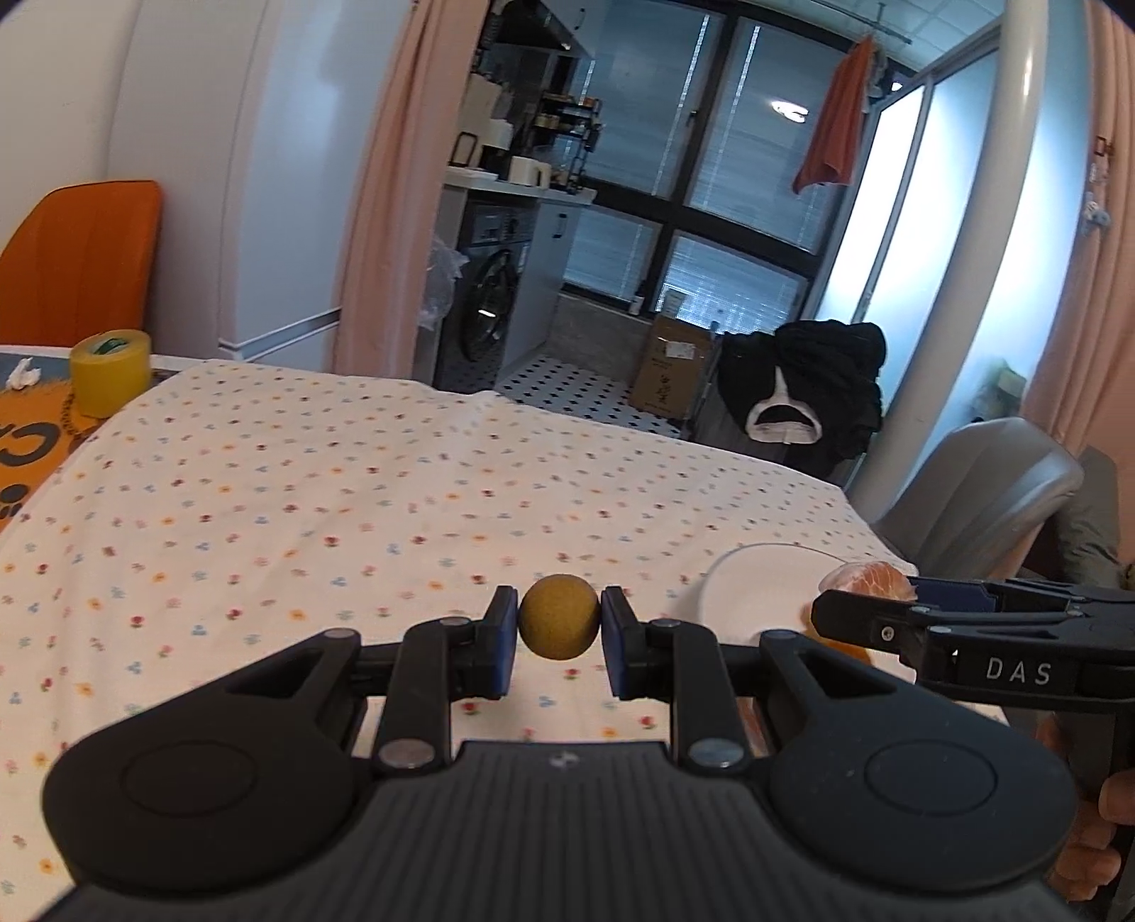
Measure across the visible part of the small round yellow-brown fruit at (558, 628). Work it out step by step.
True size ≈ 2.4 cm
Endpoints: (556, 660), (562, 574)
Apparent size = √((562 - 556)² + (660 - 574)²) = 86 px
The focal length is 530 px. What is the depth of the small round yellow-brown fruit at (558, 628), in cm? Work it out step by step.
Depth = focal length · true size / apparent size = 530 · 2.4 / 86 = 14.8 cm
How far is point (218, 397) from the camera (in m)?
0.373
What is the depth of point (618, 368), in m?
2.764
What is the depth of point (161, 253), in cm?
71.5
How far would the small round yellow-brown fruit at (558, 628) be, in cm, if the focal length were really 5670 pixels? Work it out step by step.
Depth = focal length · true size / apparent size = 5670 · 2.4 / 86 = 158.2 cm
